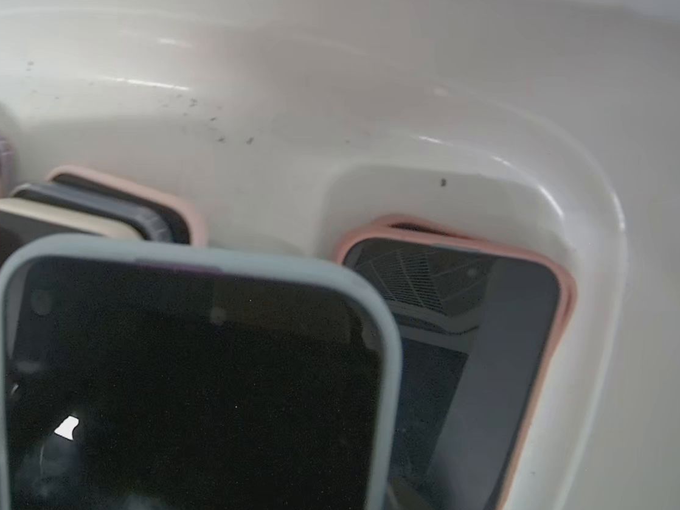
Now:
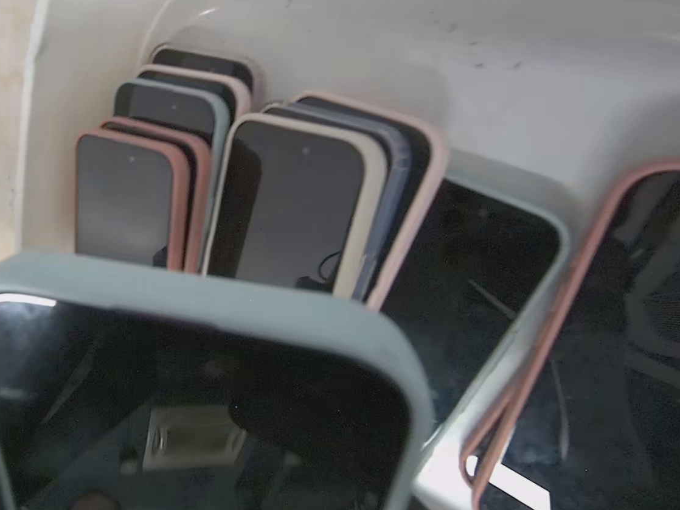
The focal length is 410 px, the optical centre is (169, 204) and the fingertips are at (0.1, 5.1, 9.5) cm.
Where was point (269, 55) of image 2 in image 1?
[15, 124]
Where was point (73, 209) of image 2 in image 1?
out of view
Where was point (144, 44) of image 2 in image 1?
out of view
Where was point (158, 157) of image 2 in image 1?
out of view
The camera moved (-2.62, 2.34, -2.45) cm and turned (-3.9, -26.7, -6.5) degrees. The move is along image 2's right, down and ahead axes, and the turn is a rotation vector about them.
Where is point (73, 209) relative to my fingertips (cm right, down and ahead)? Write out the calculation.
Same point in image 1: out of view, so can't triangulate
Depth by eye ≈ 24.5 cm
Right of the camera = (x - centre x) · depth / focal length = (73 - 169) · 24.5 / 410 = -5.7 cm
Down from the camera = (y - centre y) · depth / focal length = (209 - 204) · 24.5 / 410 = 0.3 cm
Offset = (right, down, depth) - fingertips = (-5.7, 0.3, 24.5) - (0.1, 5.1, 9.5) = (-5.8, -4.8, 15.0) cm
If I closed now, would that point be between the fingertips? no
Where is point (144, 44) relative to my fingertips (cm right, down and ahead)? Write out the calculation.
Same point in image 1: out of view, so can't triangulate
Depth by eye ≈ 23.0 cm
Right of the camera ≈ -1.4 cm
Down from the camera ≈ -8.4 cm
Offset = (right, down, depth) - fingertips = (-1.4, -8.4, 23.0) - (0.1, 5.1, 9.5) = (-1.5, -13.5, 13.5) cm
If I closed now, would that point be between the fingertips? no
